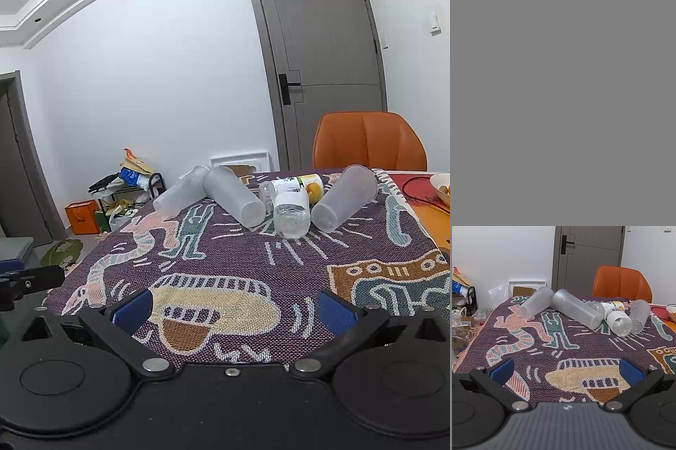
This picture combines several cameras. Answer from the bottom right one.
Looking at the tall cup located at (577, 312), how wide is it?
0.065 m.
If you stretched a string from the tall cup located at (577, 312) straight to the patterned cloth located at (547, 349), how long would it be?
0.176 m.
